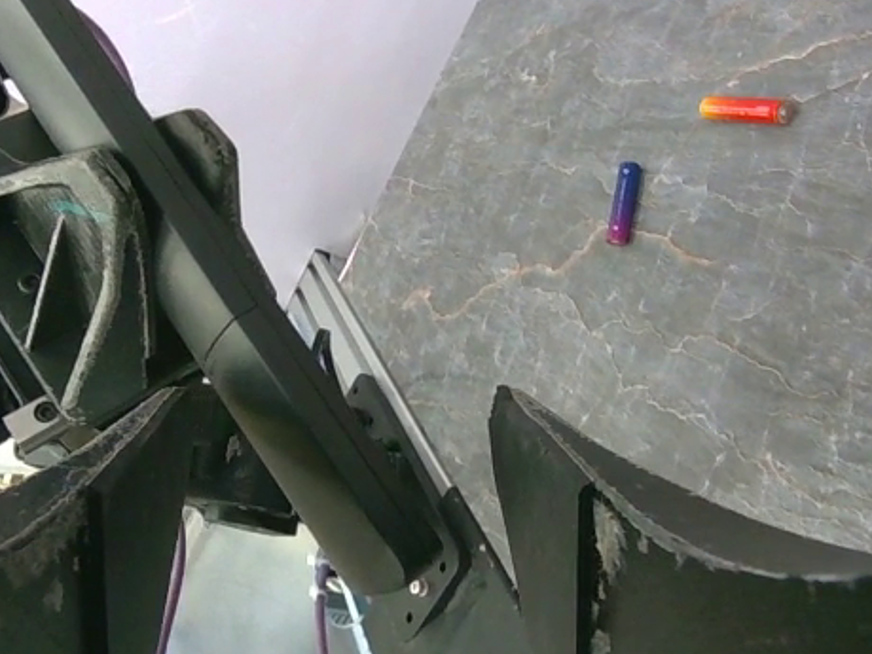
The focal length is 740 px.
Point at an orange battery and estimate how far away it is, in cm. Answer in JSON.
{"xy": [776, 112], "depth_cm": 30.9}
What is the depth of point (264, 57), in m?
0.637
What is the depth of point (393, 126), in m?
0.695
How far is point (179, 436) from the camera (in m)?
0.138
